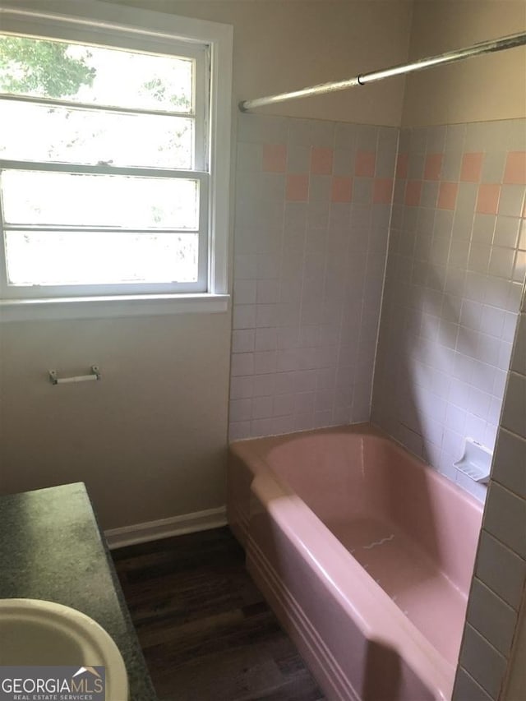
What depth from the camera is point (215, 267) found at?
2248 millimetres

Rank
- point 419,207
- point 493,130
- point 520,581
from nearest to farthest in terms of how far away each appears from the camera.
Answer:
point 520,581
point 493,130
point 419,207

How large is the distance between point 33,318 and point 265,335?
929 millimetres

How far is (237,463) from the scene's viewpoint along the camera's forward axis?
2422mm

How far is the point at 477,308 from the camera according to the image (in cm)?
210

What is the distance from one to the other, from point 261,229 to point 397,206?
0.64 metres

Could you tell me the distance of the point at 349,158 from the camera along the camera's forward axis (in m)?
2.36

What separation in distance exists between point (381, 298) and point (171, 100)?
124 cm

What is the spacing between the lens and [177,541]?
8.09 feet

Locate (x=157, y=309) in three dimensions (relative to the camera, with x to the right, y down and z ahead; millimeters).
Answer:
(-406, -158, 2166)

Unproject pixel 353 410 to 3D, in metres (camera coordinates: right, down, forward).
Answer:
(0.44, 0.29, 2.74)

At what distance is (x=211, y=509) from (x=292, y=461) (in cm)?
43

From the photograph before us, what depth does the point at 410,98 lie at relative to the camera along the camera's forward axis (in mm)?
2355

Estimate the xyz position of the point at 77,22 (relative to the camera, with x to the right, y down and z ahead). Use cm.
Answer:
(-61, -108, 185)

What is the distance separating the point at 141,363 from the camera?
2227 millimetres

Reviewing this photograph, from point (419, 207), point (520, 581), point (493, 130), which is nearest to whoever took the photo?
point (520, 581)

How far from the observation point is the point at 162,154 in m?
2.12

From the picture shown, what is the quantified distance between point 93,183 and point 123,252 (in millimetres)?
269

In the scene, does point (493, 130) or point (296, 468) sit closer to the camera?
point (493, 130)

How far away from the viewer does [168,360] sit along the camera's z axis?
2.27 m

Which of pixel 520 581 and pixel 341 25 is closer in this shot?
pixel 520 581

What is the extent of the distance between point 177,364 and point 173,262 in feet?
1.35

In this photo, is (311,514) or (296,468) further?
(296,468)
